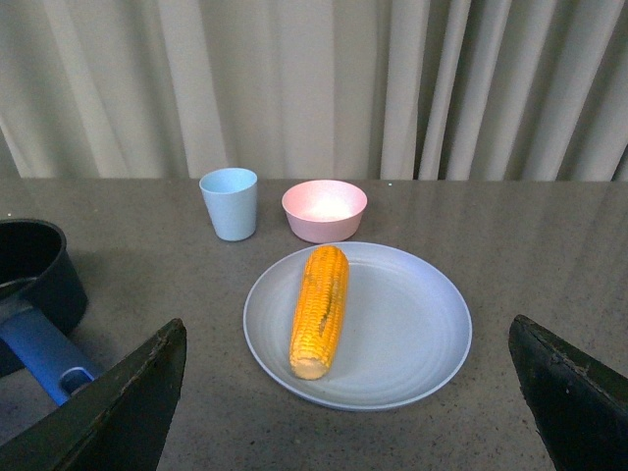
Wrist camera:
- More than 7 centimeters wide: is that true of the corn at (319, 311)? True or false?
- False.
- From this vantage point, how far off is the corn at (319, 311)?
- Maybe 36.5 centimeters.
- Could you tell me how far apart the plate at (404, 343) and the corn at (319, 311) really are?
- I get 9.5 centimeters.
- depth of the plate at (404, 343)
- The depth is 38.8 centimeters.
